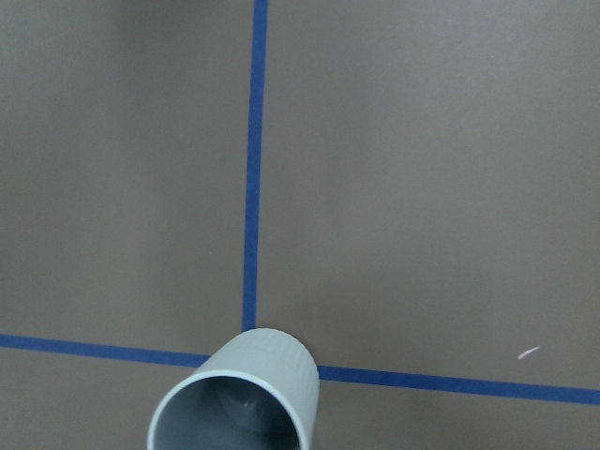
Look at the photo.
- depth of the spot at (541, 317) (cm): 28
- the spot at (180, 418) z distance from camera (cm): 25
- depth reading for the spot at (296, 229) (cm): 30
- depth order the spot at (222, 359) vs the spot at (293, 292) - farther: spot at (293, 292)
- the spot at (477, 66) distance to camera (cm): 29
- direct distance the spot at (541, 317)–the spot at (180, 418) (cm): 23
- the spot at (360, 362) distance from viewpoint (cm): 30
